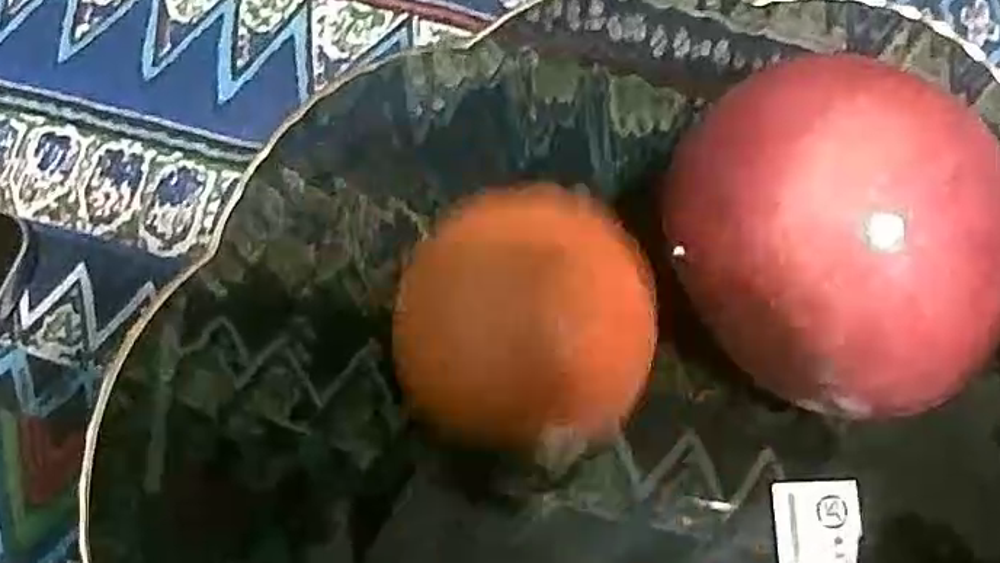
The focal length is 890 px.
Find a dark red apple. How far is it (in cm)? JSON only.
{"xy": [846, 224], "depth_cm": 13.8}
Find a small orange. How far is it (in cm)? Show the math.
Location: (523, 323)
Opposite edges: (495, 449), (558, 186)
Size in the image = √((558 − 495)² + (449 − 186)²) = 270 px
Real size ≈ 4.8 cm
Depth = focal length × real size ÷ size in the image = 890 × 4.8 ÷ 270 = 15.8 cm
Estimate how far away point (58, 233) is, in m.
0.17
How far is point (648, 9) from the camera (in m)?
0.17
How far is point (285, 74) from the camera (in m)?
0.19
